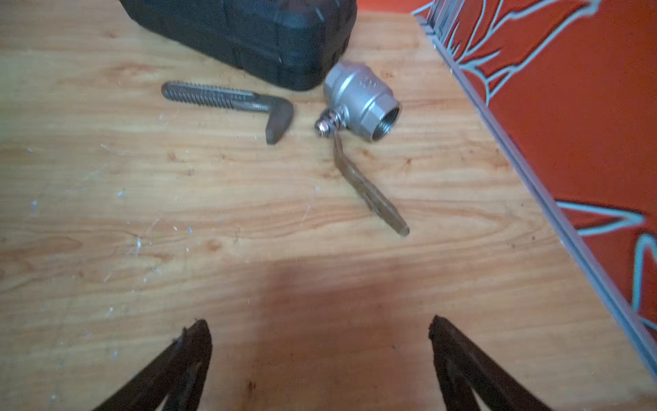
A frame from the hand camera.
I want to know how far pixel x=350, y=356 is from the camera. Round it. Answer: Maybe 13 centimetres.
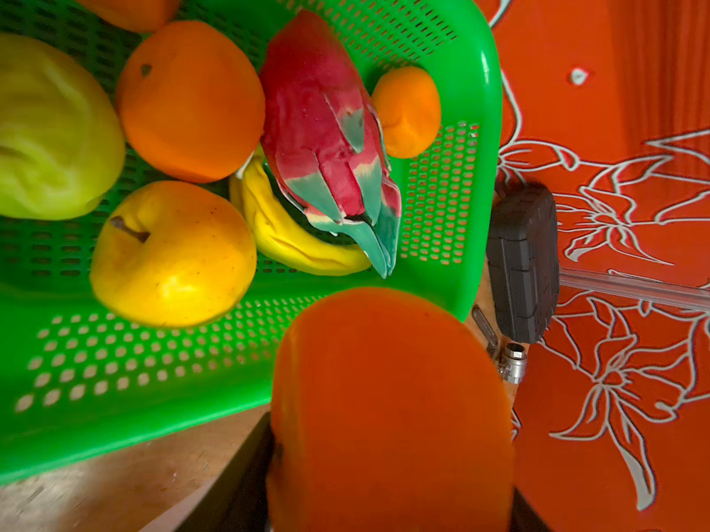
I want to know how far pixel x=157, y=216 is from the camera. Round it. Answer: Maybe 14 centimetres.
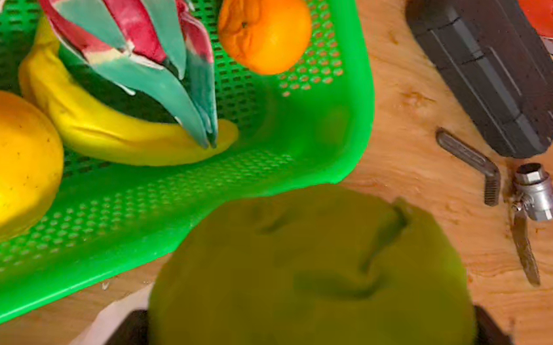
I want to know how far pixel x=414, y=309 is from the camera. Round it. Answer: Maybe 8 centimetres.
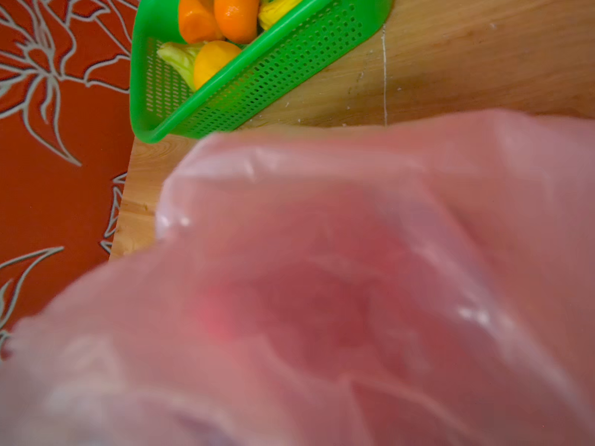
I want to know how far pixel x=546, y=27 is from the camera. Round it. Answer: Maybe 18 centimetres.
